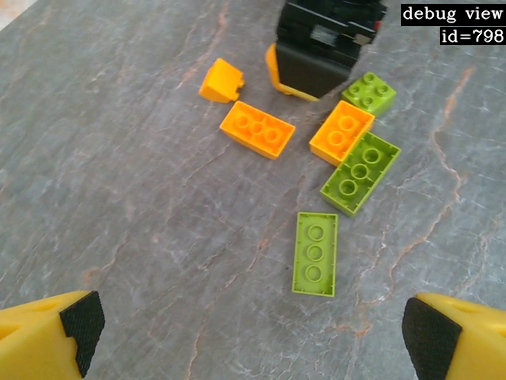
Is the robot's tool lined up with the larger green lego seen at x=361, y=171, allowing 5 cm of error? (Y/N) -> N.
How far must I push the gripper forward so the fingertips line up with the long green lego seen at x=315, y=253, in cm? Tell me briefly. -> Around 13.3 cm forward.
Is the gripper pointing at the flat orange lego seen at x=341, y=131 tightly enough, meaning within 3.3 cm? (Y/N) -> N.
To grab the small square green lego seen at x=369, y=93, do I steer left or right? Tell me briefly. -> Hmm, right.
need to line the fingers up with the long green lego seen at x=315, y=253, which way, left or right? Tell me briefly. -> The long green lego seen at x=315, y=253? right.
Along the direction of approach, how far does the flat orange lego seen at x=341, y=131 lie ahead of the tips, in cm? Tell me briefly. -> 18.8 cm ahead.
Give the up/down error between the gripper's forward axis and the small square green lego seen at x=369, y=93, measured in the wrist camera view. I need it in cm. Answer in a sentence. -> You need 3.2 cm up.
